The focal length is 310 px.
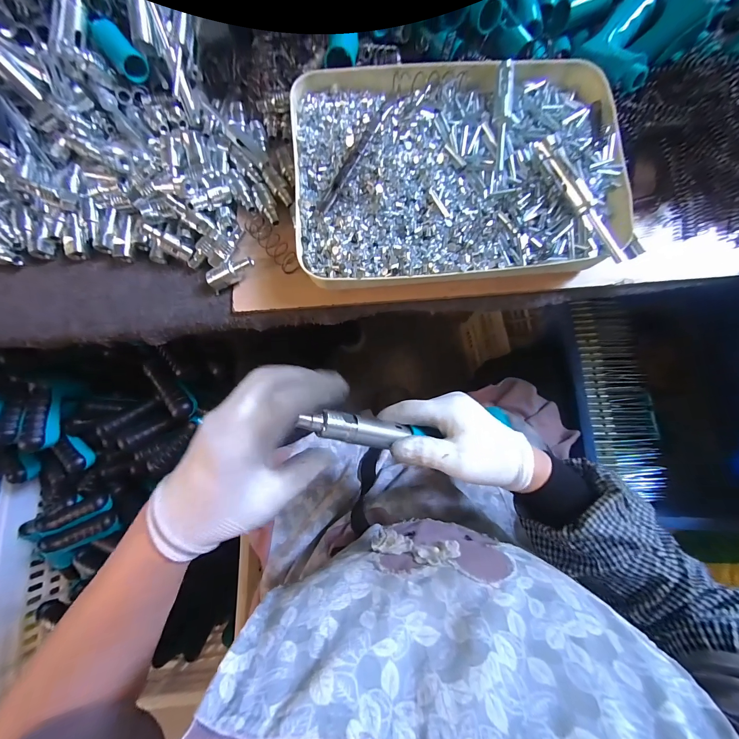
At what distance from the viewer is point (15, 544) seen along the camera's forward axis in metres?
0.563

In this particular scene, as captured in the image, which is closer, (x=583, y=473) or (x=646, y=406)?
(x=583, y=473)

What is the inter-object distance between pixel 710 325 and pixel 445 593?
2.296ft

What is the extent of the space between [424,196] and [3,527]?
0.878m

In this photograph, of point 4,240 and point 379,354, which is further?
point 379,354

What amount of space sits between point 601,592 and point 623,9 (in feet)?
1.984

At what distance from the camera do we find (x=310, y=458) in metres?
0.229

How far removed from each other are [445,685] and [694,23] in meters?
0.624

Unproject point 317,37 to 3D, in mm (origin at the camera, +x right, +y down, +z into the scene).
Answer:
(-58, -371, 350)

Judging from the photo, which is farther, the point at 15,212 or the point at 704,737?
the point at 15,212

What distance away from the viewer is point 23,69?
0.380 metres

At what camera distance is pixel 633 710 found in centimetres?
14.8

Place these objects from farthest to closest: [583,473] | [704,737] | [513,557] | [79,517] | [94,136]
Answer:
[79,517], [94,136], [583,473], [513,557], [704,737]

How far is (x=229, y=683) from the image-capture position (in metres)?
0.164

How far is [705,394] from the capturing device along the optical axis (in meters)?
0.571

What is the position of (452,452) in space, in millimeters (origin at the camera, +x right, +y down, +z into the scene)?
(67, 67, 255)

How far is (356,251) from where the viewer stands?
0.291m

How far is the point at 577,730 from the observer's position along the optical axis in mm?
141

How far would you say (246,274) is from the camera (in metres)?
0.348

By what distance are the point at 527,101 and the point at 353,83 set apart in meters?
0.184

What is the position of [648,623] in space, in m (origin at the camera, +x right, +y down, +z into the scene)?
(0.221, 0.202, 0.249)

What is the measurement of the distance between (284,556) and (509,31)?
2.222 feet

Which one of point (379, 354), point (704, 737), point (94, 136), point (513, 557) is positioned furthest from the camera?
point (379, 354)
